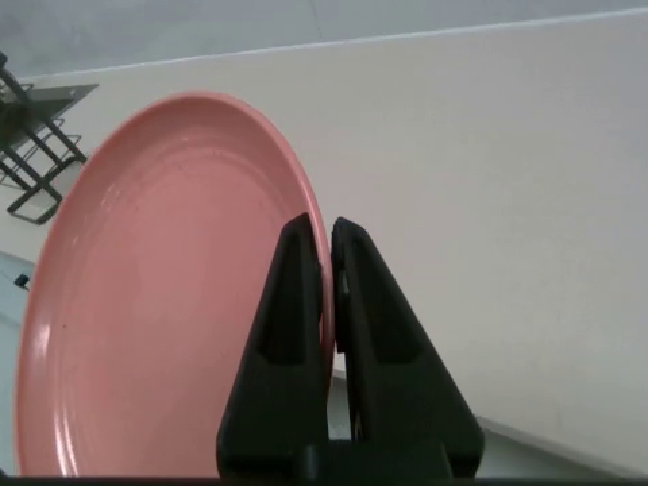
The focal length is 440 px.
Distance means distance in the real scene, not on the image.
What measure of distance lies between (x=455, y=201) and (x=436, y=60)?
0.972ft

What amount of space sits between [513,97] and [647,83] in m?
0.125

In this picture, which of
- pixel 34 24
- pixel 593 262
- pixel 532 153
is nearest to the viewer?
pixel 593 262

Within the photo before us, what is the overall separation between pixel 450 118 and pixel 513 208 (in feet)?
0.552

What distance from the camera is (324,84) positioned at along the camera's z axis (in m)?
0.689

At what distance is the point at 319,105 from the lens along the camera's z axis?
0.647 meters

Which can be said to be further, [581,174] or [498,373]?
[581,174]

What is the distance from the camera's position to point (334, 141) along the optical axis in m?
0.570

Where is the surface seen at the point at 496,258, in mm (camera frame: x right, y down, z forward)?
(144, 13, 381)

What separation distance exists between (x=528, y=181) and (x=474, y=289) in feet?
0.443

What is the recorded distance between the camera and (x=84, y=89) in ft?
3.505

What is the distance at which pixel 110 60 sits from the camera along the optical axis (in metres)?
1.137

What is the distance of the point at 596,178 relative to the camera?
40.9 centimetres

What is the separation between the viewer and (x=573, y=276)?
0.351 metres

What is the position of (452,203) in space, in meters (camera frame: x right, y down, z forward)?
(0.124, -0.038, 0.438)

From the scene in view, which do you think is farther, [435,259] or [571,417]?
[435,259]

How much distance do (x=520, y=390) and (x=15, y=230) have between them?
0.752m

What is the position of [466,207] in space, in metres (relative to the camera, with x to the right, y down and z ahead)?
(0.135, -0.034, 0.430)

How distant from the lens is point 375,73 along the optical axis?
2.165 feet

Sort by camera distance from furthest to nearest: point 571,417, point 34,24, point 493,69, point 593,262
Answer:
point 34,24 → point 493,69 → point 593,262 → point 571,417

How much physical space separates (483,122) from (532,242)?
0.612ft

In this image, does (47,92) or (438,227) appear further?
(47,92)

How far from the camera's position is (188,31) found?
0.951 metres
